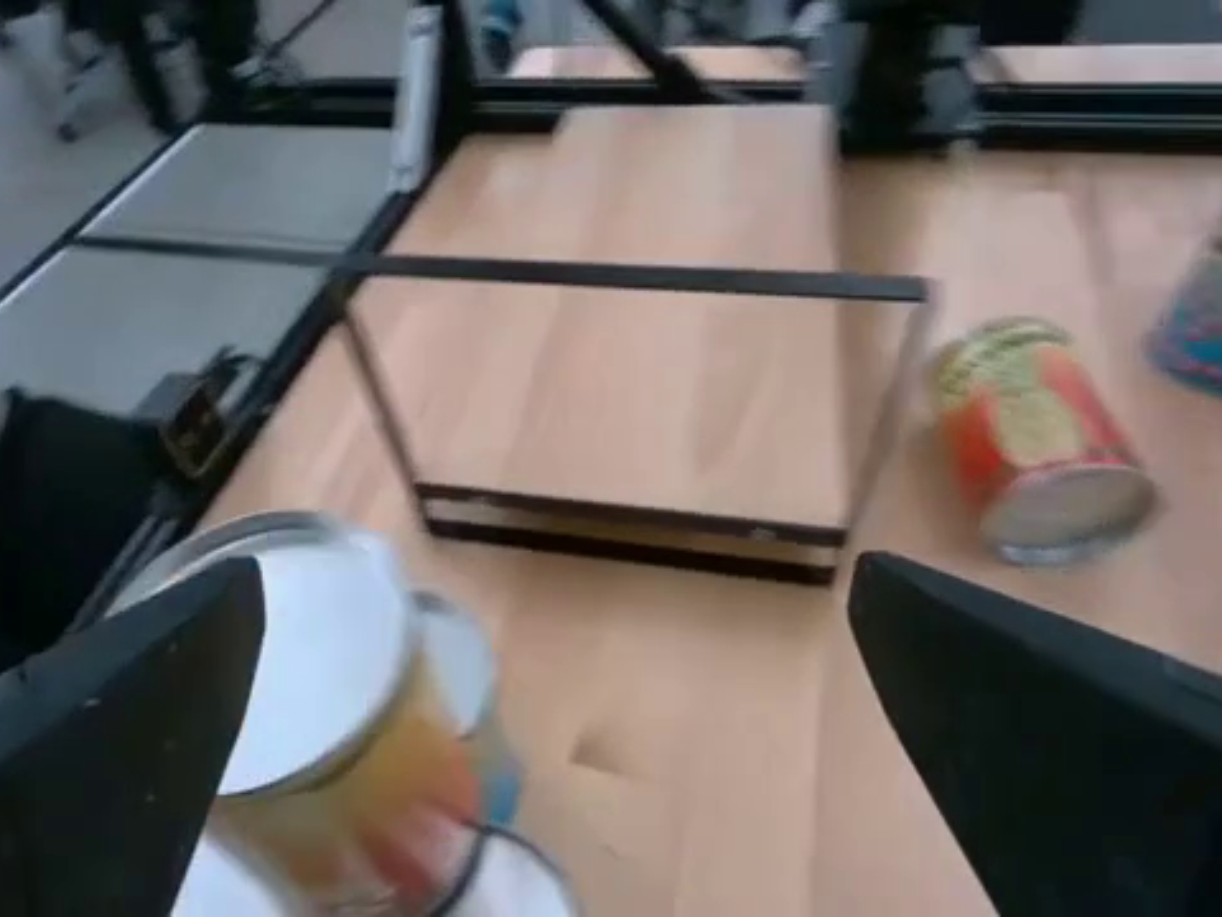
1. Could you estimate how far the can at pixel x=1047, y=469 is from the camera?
Roughly 335 mm
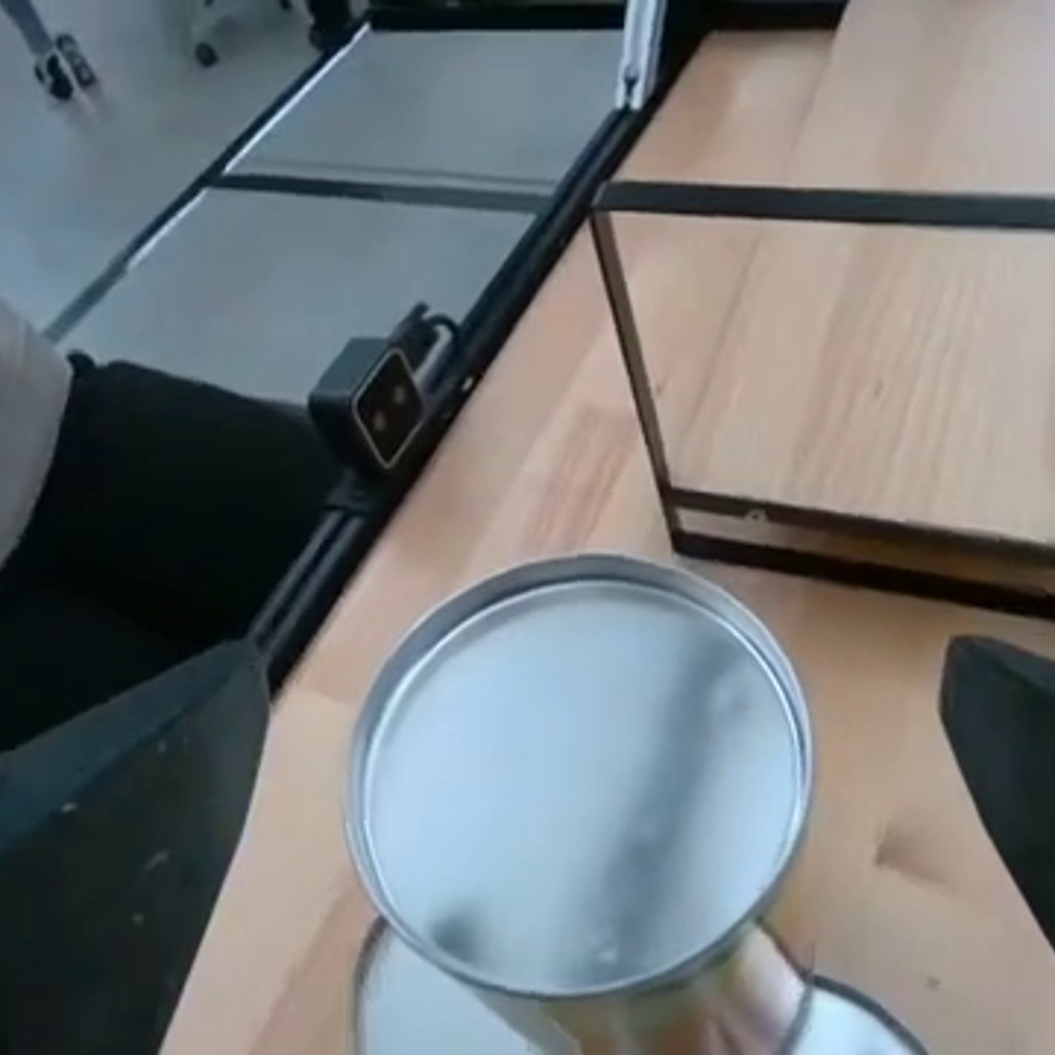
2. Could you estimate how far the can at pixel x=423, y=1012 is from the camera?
Roughly 251 mm
